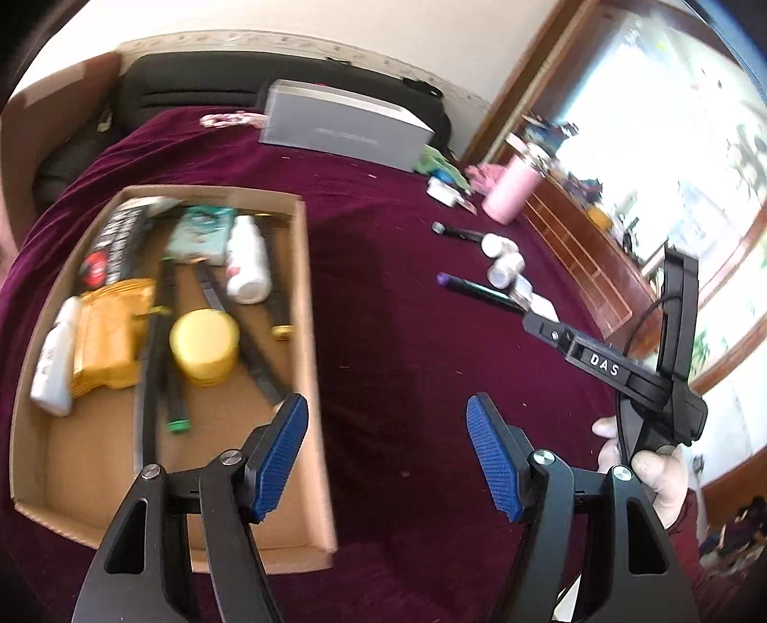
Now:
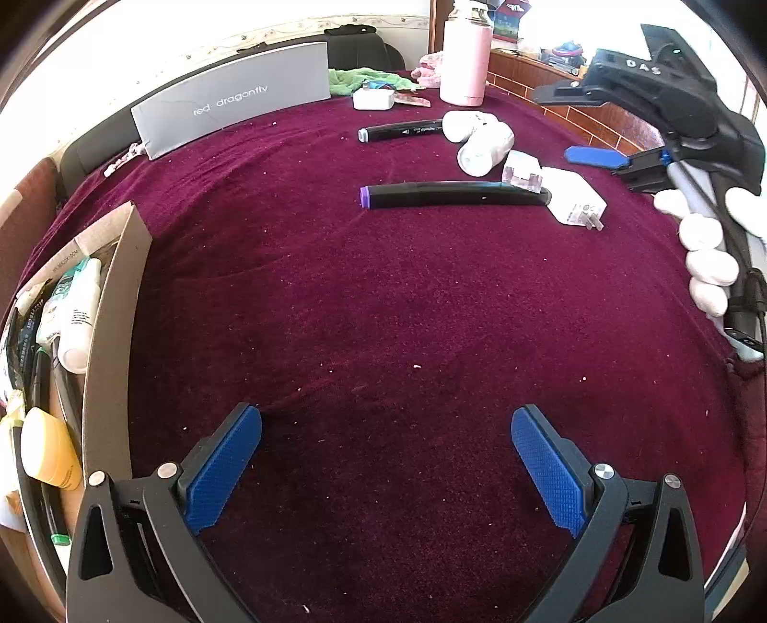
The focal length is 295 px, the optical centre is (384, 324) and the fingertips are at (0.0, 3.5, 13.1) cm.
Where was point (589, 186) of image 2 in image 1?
[555, 312]
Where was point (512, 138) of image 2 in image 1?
[522, 265]
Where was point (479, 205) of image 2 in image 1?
[494, 305]
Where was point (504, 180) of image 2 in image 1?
[510, 296]
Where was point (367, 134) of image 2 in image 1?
[442, 230]
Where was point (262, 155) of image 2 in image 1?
[374, 207]
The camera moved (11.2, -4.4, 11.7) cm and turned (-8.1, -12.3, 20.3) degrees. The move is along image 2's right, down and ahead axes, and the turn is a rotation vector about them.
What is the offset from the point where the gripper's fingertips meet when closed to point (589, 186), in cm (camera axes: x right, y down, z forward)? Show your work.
Same point in image 1: (555, 312)
Lens distortion: too large to triangulate
Estimated depth ~ 17.4 cm
Right of the camera ~ 16.4 cm
Down from the camera ~ -11.0 cm
From the fingertips = (right, down, depth) - fingertips = (16.4, -11.0, 17.4) - (0.0, 3.5, 13.1) = (16.4, -14.5, 4.3) cm
Between the fingers? no
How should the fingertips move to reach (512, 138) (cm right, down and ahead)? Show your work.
Same point in image 1: (522, 265)
Lens distortion: too large to triangulate
Estimated depth ~ 20.6 cm
Right of the camera ~ 11.3 cm
Down from the camera ~ -16.6 cm
From the fingertips = (right, down, depth) - fingertips = (11.3, -16.6, 20.6) - (0.0, 3.5, 13.1) = (11.3, -20.1, 7.5) cm
Between the fingers? no
